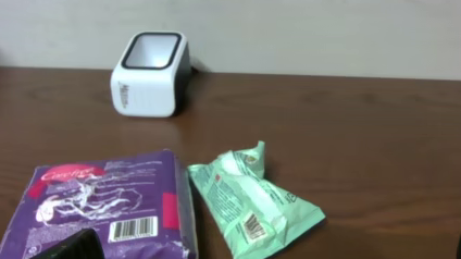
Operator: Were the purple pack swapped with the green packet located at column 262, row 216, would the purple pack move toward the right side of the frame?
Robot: yes
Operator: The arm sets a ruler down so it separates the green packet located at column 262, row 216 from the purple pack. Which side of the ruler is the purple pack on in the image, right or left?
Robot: left
